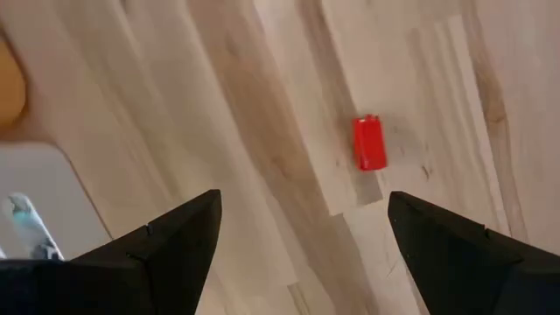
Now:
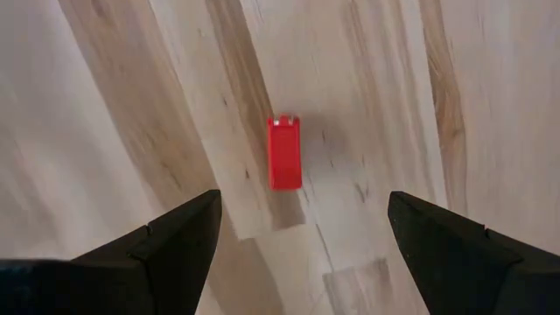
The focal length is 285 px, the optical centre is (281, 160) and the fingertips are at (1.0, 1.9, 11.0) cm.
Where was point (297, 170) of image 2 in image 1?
[384, 153]
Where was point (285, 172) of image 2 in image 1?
[371, 158]
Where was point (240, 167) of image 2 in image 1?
[332, 158]
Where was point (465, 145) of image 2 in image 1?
[508, 130]
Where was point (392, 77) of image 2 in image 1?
[446, 84]
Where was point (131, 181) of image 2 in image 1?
[249, 176]
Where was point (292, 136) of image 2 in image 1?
[375, 129]
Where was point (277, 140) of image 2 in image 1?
[363, 133]
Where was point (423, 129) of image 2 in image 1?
[473, 121]
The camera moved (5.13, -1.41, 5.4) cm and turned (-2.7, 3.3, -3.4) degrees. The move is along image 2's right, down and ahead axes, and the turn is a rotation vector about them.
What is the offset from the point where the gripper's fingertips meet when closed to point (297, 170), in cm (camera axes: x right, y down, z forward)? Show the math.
In image 1: (384, 153)
Lens distortion: small
Corrected for the turn = (384, 153) rotated by (2.7, -3.3, 3.4) degrees = (367, 145)
Disparity in x = 367 - 297 = 70 px
Pixels from centre = 367 - 281 = 86 px
Depth = (focal length * move right - pixels from centre * move ahead) / disparity = (285 * 5.13 - 86 * 5.4) / 70 = (1462.05 - 464.4) / 70 = 997.65 / 70 = 14.3 cm
Right of the camera = (x - centre x) * depth / focal length = (297 - 281) * 14.3 / 285 = 0.8 cm
Down from the camera = (y - centre y) * depth / focal length = (170 - 160) * 14.3 / 285 = 0.5 cm
Offset = (right, down, depth) - fingertips = (0.8, 0.5, 14.3) - (1.0, 1.9, 11.0) = (-0.2, -1.4, 3.3) cm
Between the fingers? no
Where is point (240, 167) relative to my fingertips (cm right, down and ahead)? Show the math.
In image 1: (332, 158)
Lens distortion: small
Corrected for the turn = (332, 158) rotated by (2.7, -3.3, 3.4) degrees = (316, 147)
Disparity in x = 316 - 240 = 76 px
Pixels from centre = 316 - 281 = 35 px
Depth = (focal length * move right - pixels from centre * move ahead) / disparity = (285 * 5.13 - 35 * 5.4) / 76 = (1462.05 - 189) / 76 = 1273.05 / 76 = 16.8 cm
Right of the camera = (x - centre x) * depth / focal length = (240 - 281) * 16.8 / 285 = -2.4 cm
Down from the camera = (y - centre y) * depth / focal length = (167 - 160) * 16.8 / 285 = 0.4 cm
Offset = (right, down, depth) - fingertips = (-2.4, 0.4, 16.8) - (1.0, 1.9, 11.0) = (-3.4, -1.5, 5.8) cm
Between the fingers? no
